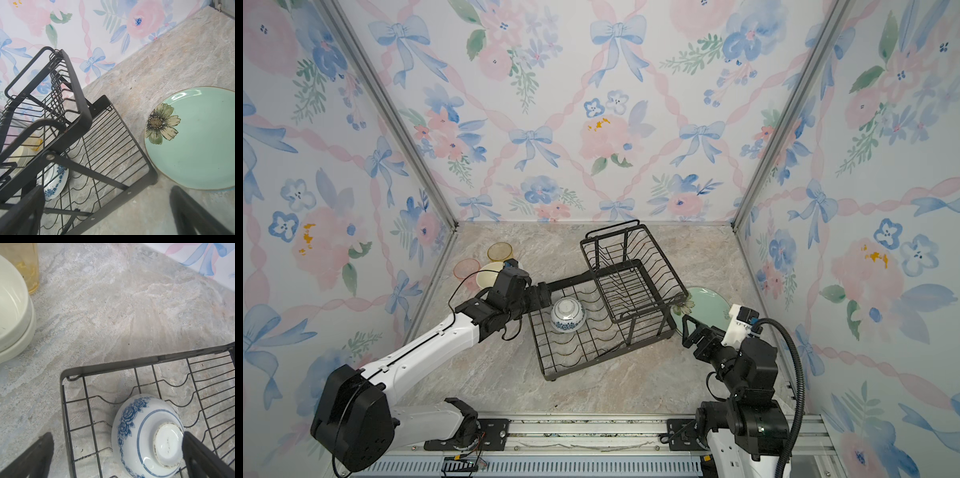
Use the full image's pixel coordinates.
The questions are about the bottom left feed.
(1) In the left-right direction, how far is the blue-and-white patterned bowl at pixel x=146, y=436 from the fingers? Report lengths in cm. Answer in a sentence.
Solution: The lateral move that lines the hand up with the blue-and-white patterned bowl at pixel x=146, y=436 is 3.4 cm to the right.
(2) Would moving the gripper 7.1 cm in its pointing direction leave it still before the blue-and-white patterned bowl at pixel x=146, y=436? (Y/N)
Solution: N
